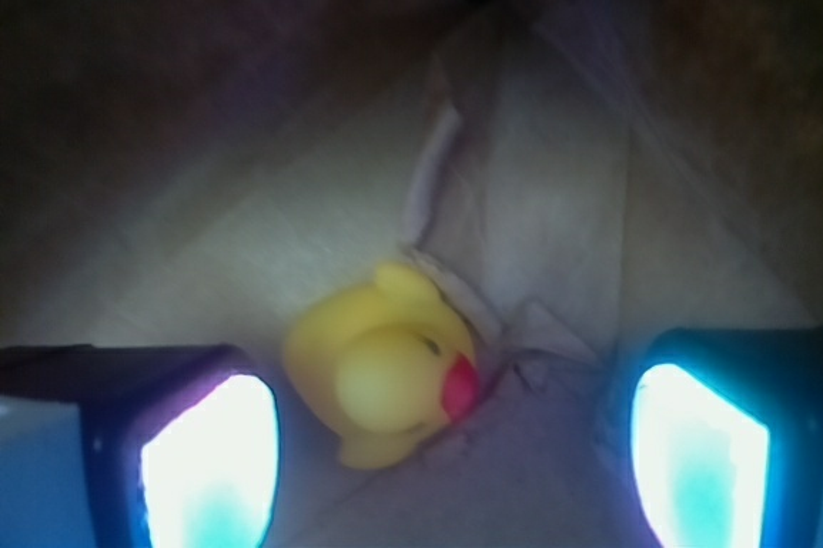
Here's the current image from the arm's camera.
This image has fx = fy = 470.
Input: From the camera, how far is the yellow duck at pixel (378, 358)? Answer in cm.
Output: Roughly 8.8 cm.
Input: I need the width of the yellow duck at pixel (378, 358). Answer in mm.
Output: 34 mm wide.
